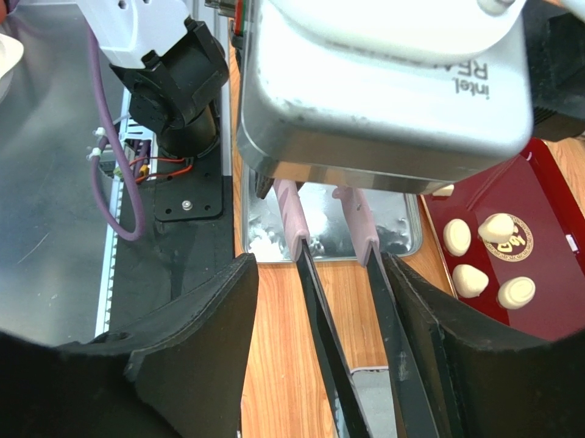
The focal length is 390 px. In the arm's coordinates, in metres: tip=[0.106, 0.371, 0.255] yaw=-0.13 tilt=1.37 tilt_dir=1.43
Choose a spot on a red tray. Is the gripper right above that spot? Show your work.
Red tray: at (553, 253)
Where the gripper would land: (303, 356)
Error right in the image ≈ 0.261 m
Error up in the image ≈ 0.105 m
Image right, in the arm's axes = (cos(yaw), sin(yaw)) = (cos(-0.13), sin(-0.13)) = (0.992, -0.130)
Image up, in the arm's axes = (-sin(yaw), cos(yaw)) = (0.130, 0.992)
Move = error right × image right + error up × image up = 0.261 × (0.992, -0.130) + 0.105 × (0.130, 0.992) = (0.273, 0.070) m
Target = tip + move = (0.106, 0.371) + (0.273, 0.070) = (0.379, 0.441) m
Distance to move = √(0.273² + 0.070²) = 0.282 m
Lined up (within 0.02 m)? 0.282 ≥ 0.02, so no
